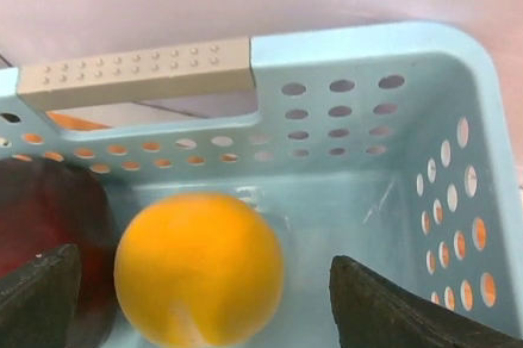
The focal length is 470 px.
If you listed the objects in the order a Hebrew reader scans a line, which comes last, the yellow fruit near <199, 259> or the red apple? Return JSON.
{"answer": "the red apple"}
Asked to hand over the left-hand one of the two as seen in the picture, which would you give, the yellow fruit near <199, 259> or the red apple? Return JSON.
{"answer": "the red apple"}
